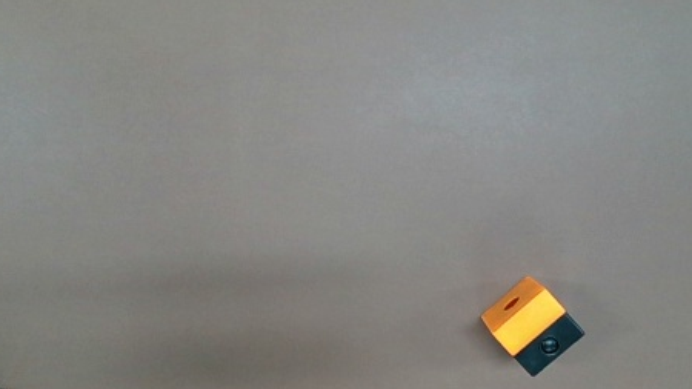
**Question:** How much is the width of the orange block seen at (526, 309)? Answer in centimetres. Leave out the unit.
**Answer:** 7.1

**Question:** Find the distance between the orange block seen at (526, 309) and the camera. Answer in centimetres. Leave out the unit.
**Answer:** 61.1

